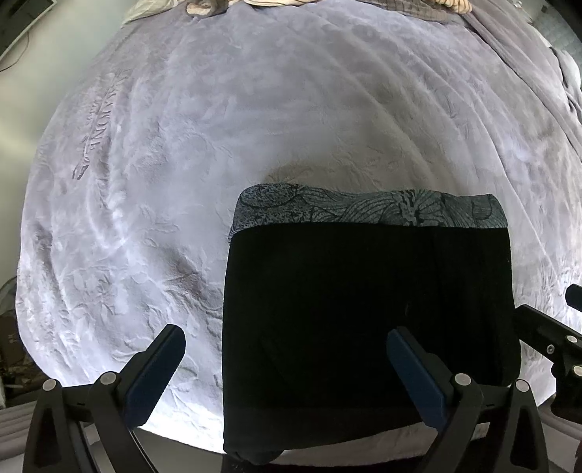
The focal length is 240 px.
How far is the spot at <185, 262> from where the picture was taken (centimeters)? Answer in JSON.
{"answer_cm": 24.4}
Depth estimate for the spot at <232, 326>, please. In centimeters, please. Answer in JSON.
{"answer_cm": 14.4}
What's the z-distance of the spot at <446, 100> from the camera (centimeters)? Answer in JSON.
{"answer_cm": 27.1}
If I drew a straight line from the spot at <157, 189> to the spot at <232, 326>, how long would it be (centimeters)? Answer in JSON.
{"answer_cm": 21.5}
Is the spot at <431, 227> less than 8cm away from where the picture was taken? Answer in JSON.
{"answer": false}
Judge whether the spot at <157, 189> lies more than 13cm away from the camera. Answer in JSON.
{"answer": true}
